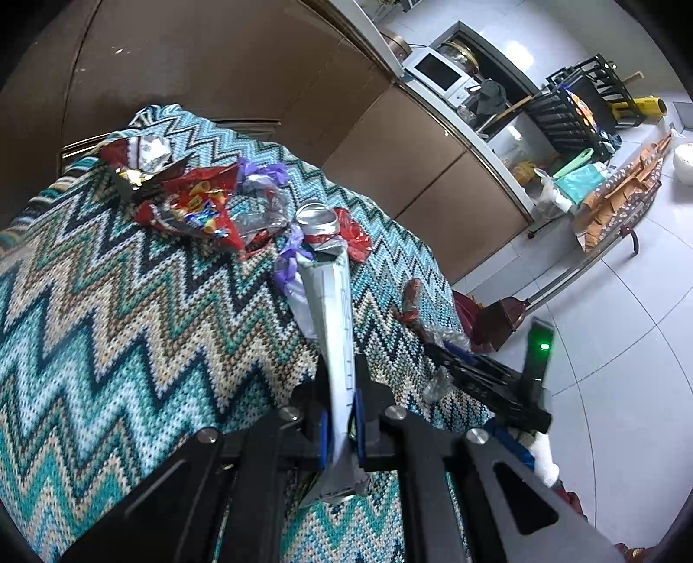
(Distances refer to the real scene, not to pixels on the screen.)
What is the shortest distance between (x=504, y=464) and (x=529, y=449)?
235 mm

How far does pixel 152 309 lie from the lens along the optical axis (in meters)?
0.15

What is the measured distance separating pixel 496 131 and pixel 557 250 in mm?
908

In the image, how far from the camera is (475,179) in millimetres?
1001

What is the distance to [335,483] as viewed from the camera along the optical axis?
78 millimetres

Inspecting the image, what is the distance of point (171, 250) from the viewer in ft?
0.60

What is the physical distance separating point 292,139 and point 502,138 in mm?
1331

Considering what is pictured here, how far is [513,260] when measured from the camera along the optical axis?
96.6 centimetres

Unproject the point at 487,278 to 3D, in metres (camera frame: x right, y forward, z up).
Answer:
(0.637, 1.052, 0.057)

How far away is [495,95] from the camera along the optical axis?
3.128 ft

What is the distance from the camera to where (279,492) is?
0.04m

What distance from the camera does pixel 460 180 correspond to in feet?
3.38

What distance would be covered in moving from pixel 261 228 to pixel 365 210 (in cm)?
25.2

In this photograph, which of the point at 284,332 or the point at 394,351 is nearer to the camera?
the point at 284,332

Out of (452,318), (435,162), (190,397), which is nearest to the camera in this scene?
(190,397)

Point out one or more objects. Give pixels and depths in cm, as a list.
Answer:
- flattened carton (331,312): 9.0 cm

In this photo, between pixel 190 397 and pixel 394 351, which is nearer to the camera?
pixel 190 397

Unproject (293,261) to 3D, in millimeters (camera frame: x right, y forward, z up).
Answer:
(-43, 222, 25)
